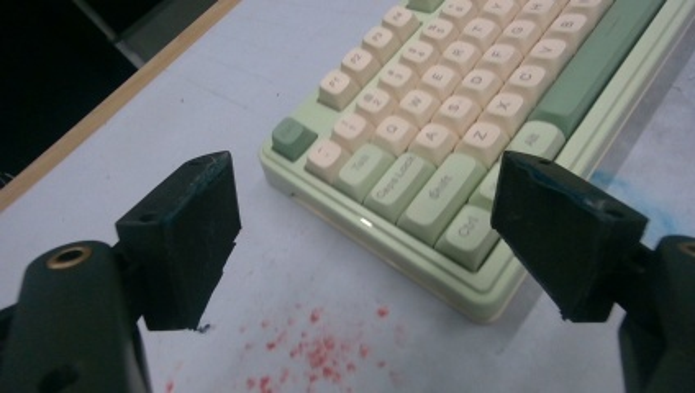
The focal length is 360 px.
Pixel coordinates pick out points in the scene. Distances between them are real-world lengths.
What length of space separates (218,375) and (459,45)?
0.202m

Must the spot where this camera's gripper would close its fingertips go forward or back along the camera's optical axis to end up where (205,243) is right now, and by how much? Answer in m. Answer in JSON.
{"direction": "back", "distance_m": 0.024}

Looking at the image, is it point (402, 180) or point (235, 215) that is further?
point (402, 180)

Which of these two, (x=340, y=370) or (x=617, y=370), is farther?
(x=340, y=370)

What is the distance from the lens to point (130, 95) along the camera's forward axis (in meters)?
0.389

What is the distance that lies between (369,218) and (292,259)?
5.5cm

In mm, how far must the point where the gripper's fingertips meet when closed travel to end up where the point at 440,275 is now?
53

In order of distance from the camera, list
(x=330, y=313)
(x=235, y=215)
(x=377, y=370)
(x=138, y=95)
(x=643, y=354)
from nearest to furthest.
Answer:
(x=643, y=354) → (x=235, y=215) → (x=377, y=370) → (x=330, y=313) → (x=138, y=95)

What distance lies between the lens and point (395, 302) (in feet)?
0.514

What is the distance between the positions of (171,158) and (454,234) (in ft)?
0.758

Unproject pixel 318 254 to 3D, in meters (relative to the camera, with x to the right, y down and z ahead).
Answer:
(-0.015, 0.030, 0.183)

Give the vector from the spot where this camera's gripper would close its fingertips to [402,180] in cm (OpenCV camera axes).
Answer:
(1.9, -0.2, 4.5)

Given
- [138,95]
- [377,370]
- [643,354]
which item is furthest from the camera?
[138,95]

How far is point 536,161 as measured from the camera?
0.304 feet

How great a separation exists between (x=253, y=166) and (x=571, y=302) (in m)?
0.200

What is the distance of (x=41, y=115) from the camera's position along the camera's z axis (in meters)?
1.359

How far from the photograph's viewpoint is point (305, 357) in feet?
0.514

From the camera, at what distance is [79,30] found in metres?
1.290

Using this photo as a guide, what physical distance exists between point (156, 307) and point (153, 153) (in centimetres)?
25.0

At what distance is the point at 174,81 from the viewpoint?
13.45 inches

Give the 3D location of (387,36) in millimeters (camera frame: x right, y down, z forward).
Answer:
(22, -90, 199)

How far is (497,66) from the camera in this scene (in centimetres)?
16.9

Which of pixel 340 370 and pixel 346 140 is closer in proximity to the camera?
pixel 340 370

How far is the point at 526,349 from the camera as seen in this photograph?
0.131 m

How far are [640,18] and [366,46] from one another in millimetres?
128

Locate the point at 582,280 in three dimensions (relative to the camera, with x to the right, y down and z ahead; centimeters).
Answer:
(4.9, 1.8, 7.4)

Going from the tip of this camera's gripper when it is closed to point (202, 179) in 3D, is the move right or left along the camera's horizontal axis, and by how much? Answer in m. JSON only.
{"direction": "left", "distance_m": 0.040}
